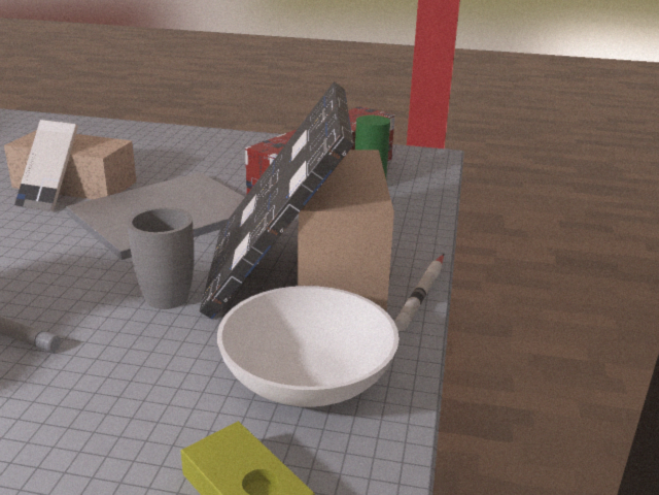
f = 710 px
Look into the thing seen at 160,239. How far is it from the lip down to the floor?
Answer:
0.063 m
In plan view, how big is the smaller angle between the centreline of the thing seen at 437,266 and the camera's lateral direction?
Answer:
67°
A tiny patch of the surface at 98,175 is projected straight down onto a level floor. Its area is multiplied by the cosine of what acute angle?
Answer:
90°
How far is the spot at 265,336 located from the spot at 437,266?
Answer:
0.174 m
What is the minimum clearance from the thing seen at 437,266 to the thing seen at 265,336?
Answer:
0.033 m
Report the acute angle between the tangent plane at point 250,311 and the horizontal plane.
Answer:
69°
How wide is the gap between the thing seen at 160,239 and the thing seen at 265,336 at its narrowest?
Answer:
0.065 m
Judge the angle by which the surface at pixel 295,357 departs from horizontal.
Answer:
0°
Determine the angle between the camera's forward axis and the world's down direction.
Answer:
63°
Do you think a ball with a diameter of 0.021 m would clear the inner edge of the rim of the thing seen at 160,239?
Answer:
yes
